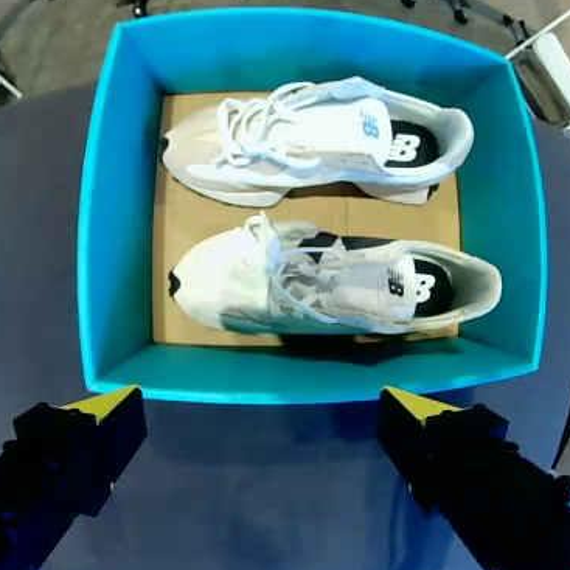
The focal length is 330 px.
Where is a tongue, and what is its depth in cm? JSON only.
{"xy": [381, 291], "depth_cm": 23.8}
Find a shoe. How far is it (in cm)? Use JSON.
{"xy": [238, 151], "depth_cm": 25.0}
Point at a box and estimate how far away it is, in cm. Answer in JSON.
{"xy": [235, 47], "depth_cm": 24.8}
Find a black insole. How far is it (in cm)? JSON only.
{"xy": [424, 154], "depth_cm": 28.9}
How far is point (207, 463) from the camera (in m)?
0.343
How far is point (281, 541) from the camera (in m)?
0.344
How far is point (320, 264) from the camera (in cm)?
25.4
